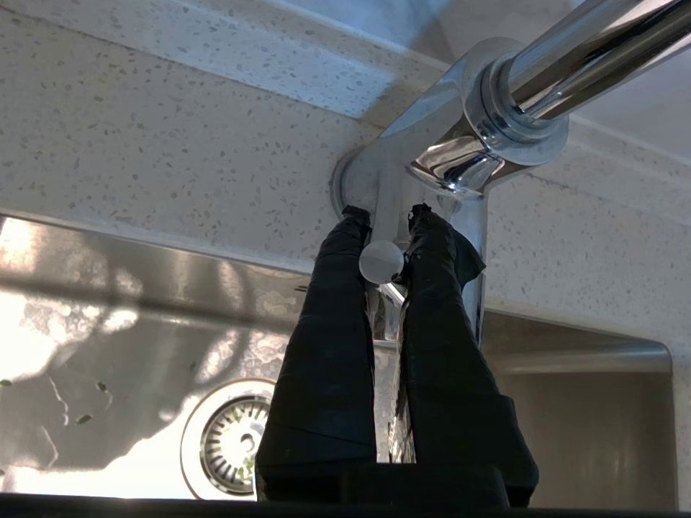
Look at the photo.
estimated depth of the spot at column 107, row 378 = 361 mm
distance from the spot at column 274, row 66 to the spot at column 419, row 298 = 147 mm
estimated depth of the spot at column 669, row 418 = 321 mm
